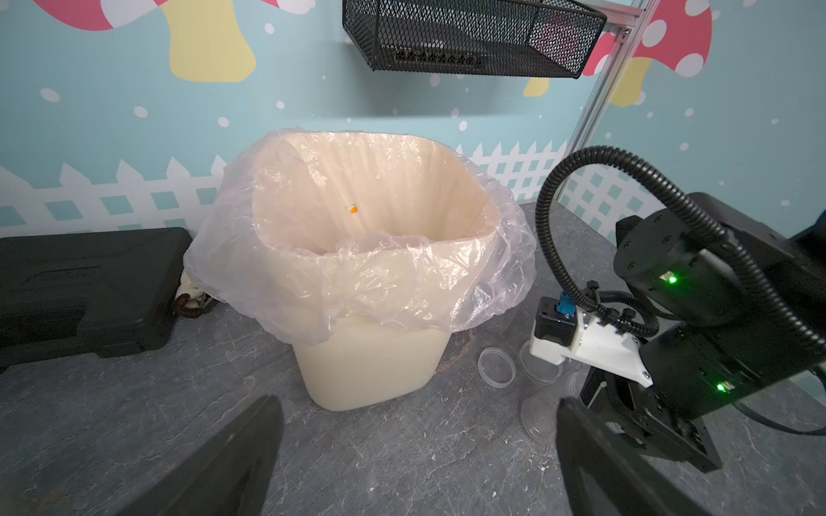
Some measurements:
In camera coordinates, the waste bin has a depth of 0.19 meters.
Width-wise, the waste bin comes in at 0.25 meters.
